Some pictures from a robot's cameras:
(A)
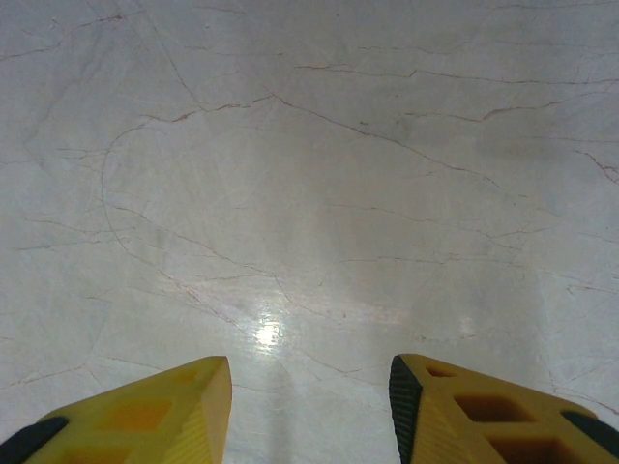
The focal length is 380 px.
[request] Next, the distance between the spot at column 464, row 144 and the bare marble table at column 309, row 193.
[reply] 70 millimetres
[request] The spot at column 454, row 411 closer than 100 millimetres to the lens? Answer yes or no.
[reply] Yes
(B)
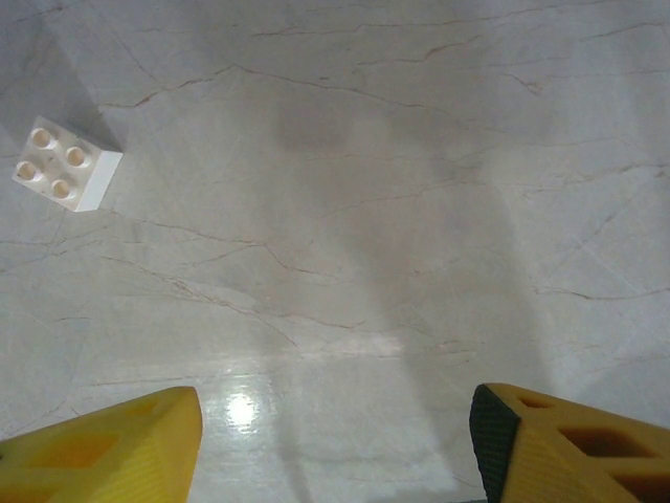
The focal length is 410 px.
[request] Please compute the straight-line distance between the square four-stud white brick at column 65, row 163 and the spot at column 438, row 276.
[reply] 183 millimetres
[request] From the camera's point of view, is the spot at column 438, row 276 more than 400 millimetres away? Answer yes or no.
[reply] No
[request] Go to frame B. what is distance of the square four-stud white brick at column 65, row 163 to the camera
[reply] 180 millimetres
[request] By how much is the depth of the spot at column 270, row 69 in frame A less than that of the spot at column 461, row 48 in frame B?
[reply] 26 millimetres
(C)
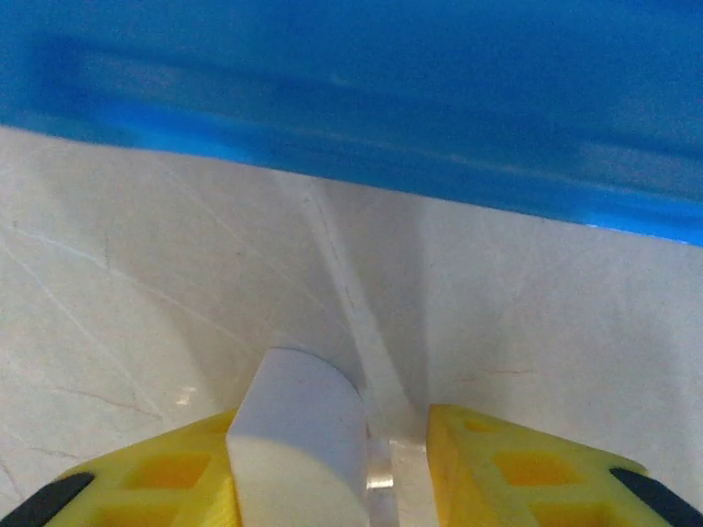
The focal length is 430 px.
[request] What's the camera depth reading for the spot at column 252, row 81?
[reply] 79 millimetres
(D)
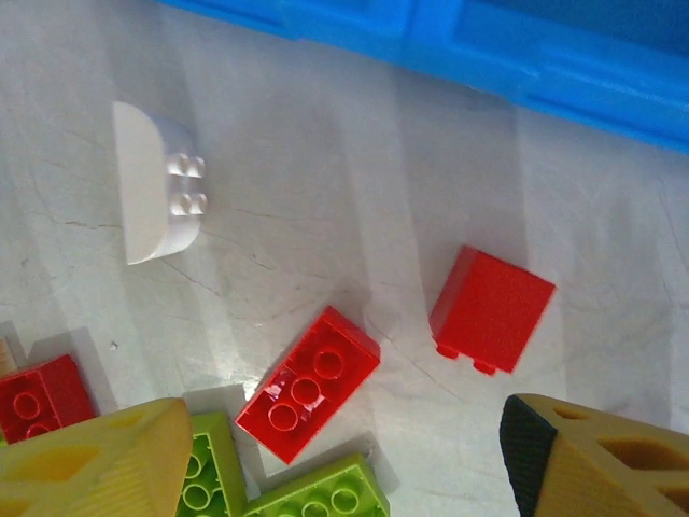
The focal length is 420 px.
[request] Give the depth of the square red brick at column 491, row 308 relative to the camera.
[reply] 157 millimetres
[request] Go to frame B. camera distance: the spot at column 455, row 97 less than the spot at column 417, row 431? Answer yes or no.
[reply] Yes
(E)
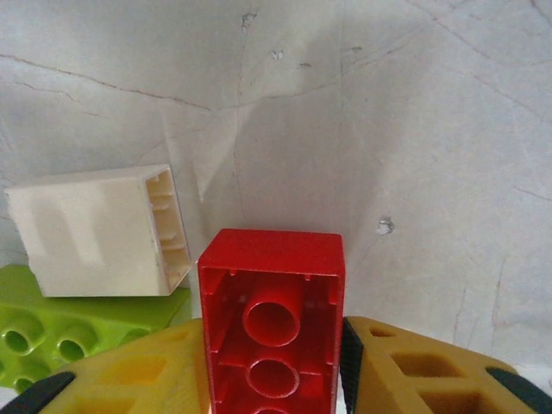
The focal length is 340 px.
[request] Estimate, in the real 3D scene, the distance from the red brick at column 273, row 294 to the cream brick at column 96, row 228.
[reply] 46 millimetres
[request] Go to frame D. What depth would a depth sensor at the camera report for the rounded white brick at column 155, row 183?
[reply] 164 millimetres
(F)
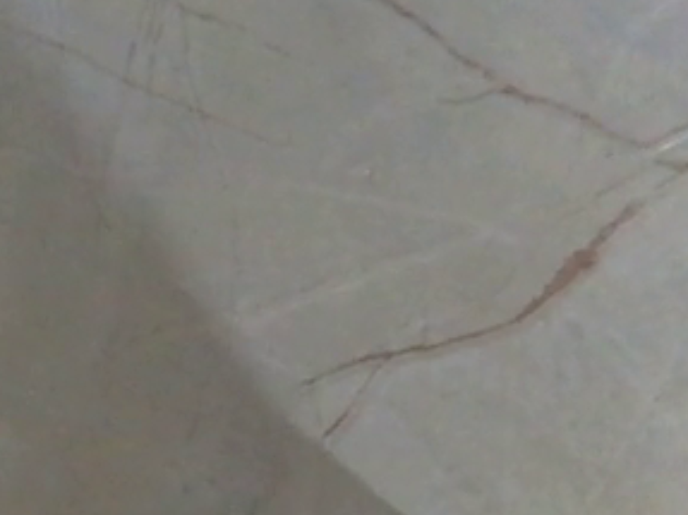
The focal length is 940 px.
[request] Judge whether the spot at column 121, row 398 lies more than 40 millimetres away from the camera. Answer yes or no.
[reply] Yes
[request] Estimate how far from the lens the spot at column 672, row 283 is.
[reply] 79 millimetres
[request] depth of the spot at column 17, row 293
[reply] 77 millimetres
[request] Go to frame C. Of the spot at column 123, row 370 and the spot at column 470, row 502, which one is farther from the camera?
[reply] The spot at column 123, row 370
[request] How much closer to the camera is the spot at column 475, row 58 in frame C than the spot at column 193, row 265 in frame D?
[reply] 123 millimetres
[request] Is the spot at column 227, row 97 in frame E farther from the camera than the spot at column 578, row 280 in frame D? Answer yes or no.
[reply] No
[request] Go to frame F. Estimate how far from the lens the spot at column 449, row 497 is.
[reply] 83 millimetres
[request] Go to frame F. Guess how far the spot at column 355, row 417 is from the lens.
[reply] 81 millimetres
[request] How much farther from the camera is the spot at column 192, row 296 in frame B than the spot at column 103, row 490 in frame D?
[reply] 151 millimetres
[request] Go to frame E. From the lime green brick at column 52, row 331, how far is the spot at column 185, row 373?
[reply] 50 millimetres
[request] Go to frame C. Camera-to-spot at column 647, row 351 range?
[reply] 90 millimetres
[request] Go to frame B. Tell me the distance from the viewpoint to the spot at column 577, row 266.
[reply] 213 millimetres
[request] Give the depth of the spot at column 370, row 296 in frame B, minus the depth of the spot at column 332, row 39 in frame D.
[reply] 68 millimetres
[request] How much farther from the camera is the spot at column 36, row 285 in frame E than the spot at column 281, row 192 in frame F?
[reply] 23 millimetres
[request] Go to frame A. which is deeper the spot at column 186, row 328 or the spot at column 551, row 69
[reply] The spot at column 186, row 328
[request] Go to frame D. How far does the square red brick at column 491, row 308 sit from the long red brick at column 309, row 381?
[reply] 81 millimetres
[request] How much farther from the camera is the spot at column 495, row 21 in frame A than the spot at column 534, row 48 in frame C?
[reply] 68 millimetres
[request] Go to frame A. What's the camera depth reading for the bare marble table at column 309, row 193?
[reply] 178 millimetres
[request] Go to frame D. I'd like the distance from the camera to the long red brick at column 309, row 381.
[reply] 181 millimetres
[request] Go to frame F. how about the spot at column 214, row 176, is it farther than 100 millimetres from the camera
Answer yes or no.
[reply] No
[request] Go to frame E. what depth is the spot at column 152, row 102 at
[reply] 87 millimetres
